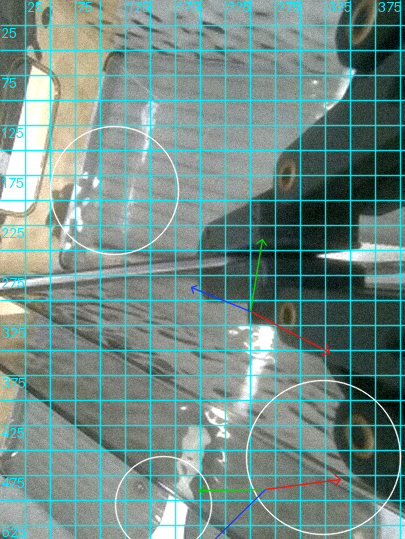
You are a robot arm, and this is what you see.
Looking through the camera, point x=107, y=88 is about 24.6 centimetres away.
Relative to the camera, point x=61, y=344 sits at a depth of 23.1 centimetres.
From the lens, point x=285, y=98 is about 20.0 centimetres away.
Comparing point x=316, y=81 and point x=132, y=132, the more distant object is point x=132, y=132.
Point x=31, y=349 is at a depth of 21.2 centimetres.
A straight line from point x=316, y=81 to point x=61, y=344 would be 20.9 centimetres long.
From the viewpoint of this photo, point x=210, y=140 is 21.8 centimetres away.
